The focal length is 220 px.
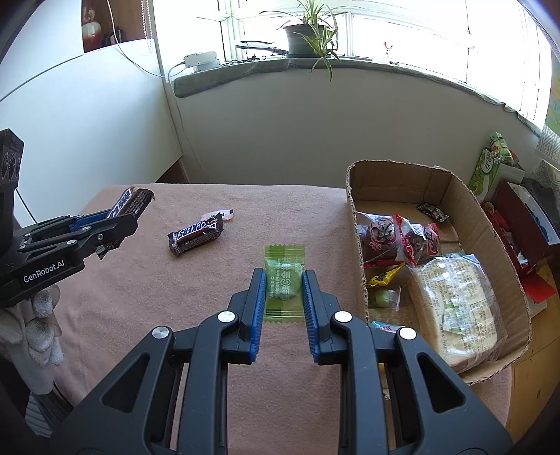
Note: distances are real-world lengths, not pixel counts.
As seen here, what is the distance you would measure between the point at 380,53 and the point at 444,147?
78.8cm

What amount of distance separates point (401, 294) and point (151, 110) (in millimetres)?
829

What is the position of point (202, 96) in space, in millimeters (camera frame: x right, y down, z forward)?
(-267, -422, 609)

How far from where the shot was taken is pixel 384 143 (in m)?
0.610

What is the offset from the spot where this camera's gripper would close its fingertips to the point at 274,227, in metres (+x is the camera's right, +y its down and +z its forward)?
(-0.009, -0.028, 0.144)

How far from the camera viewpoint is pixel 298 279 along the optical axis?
4.60 inches

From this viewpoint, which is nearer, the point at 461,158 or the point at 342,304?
the point at 342,304

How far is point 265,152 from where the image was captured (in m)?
0.716

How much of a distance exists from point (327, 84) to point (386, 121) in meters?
0.212

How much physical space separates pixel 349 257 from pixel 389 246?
52mm

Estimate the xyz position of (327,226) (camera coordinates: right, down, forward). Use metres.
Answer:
(0.058, 0.007, 0.264)

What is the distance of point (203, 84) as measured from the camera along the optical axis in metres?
0.579

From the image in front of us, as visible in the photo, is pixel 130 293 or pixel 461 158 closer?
pixel 130 293

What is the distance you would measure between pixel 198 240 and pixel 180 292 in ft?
0.231

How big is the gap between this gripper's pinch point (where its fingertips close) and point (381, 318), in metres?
0.109

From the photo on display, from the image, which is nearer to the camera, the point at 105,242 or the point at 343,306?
the point at 105,242

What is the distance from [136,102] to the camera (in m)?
0.499

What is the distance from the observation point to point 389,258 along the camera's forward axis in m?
0.190

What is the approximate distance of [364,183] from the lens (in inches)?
10.77

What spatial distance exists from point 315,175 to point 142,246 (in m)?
0.609

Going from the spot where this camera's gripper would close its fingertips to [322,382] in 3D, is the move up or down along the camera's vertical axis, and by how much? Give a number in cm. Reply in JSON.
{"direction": "down", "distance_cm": 9.3}

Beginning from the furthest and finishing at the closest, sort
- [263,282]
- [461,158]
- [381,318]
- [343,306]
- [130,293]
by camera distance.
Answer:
1. [461,158]
2. [130,293]
3. [343,306]
4. [381,318]
5. [263,282]

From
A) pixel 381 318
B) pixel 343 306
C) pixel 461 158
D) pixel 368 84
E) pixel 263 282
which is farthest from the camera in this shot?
pixel 461 158

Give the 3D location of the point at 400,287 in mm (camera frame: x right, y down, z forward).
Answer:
(113, 63, 176)

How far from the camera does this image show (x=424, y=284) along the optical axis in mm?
153

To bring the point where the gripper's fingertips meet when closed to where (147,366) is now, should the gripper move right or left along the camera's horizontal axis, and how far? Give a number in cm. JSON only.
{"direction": "left", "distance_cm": 4.2}

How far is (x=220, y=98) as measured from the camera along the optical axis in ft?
1.992
